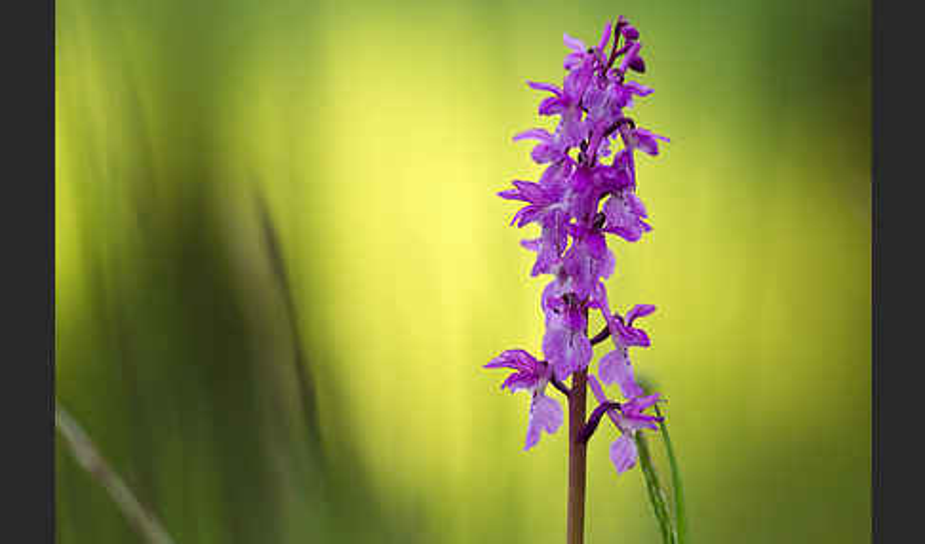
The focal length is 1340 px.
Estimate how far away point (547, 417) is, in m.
0.313
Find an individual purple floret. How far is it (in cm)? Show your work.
Position in the image: (533, 385)
Edges: (512, 350), (551, 432)
Apparent span = sqrt((551 - 512)^2 + (432 - 350)^2) = 91 px
Actual span ≈ 2.1 cm
Distance = focal length * actual span / apparent span = 1340 * 2.1 / 91 = 30.9 cm
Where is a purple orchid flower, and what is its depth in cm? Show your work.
Position in the image: (585, 231)
Edges: (608, 25), (619, 470)
Apparent span = sqrt((619 - 608)^2 + (470 - 25)^2) = 445 px
Actual span ≈ 10.3 cm
Distance = focal length * actual span / apparent span = 1340 * 10.3 / 445 = 31.0 cm
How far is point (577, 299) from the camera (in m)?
0.309
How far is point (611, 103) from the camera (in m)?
0.308
